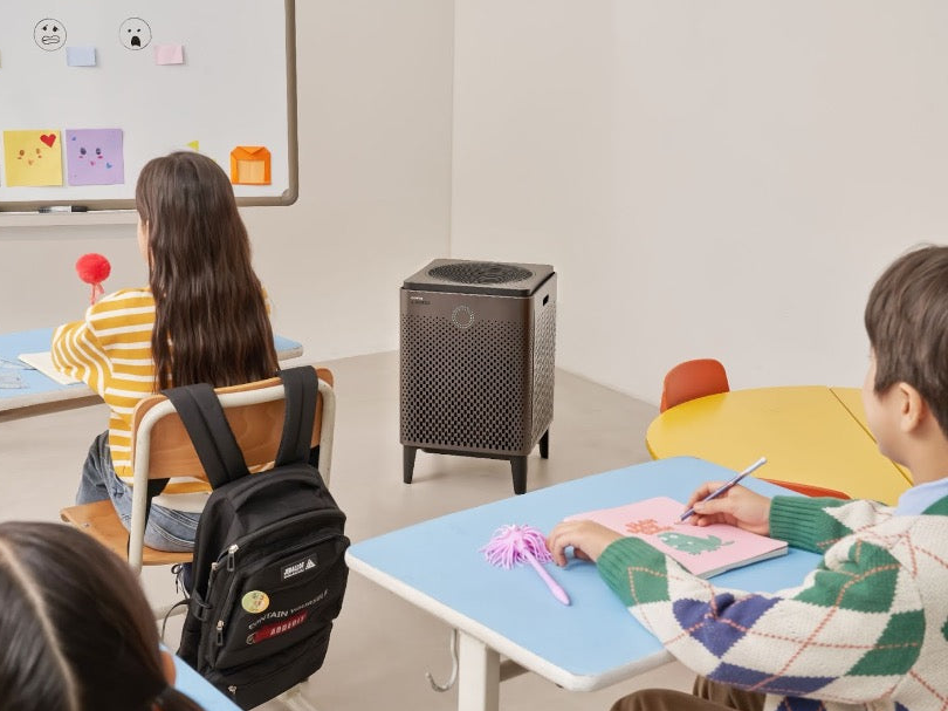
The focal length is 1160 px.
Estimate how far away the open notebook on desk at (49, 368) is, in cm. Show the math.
Edge pixels: (27, 353), (80, 383)
Physical size across the view: about 13.7 cm
Apparent size = sqrt((80 - 27)^2 + (383 - 353)^2) = 61 px
Depth = focal length * physical size / apparent size = 1160 * 13.7 / 61 = 260.5 cm
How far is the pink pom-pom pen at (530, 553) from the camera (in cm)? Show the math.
Edge pixels: (483, 550), (571, 599)
Physical size across the view: about 13.6 cm
Apparent size = sqrt((571 - 483)^2 + (599 - 550)^2) = 101 px
Depth = focal length * physical size / apparent size = 1160 * 13.6 / 101 = 156.2 cm
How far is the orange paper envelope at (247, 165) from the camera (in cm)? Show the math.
Edge pixels: (229, 165), (271, 165)
Physical size across the view: about 16.2 cm
Apparent size = 271 - 229 = 42 px
Depth = focal length * physical size / apparent size = 1160 * 16.2 / 42 = 447.4 cm
